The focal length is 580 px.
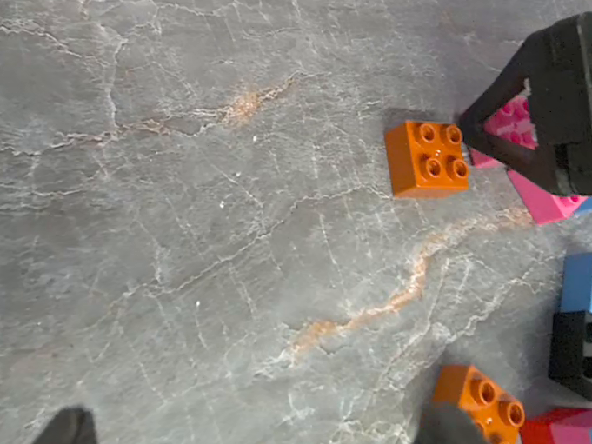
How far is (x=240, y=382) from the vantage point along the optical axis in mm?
249

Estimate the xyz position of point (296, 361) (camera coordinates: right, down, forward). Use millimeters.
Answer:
(-1, 52, 262)

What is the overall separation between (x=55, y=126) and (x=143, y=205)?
0.047 metres

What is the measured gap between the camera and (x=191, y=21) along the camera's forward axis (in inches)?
10.46

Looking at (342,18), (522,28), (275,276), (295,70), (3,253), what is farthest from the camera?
(522,28)

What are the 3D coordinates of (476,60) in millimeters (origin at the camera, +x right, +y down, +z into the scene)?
(106, -92, 349)

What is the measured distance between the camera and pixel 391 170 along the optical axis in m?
0.302

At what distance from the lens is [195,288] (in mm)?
246

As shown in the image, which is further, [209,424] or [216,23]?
[216,23]

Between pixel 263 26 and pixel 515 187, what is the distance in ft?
0.541

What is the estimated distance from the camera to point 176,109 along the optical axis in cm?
25.5

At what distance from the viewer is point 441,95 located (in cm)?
33.0

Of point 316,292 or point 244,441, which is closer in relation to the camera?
point 244,441

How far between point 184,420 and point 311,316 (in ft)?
0.220

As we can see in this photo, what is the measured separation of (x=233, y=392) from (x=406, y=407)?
0.082 m

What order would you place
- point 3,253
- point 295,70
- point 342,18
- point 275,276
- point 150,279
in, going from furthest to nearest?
point 342,18
point 295,70
point 275,276
point 150,279
point 3,253

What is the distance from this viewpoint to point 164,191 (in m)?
0.247

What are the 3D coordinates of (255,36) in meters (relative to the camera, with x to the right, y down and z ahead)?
(-0.021, -0.087, 0.281)

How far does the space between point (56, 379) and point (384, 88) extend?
0.203m

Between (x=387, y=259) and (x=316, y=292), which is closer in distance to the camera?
(x=316, y=292)

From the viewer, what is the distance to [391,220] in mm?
298

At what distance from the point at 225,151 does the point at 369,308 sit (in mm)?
94

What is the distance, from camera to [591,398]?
332 millimetres
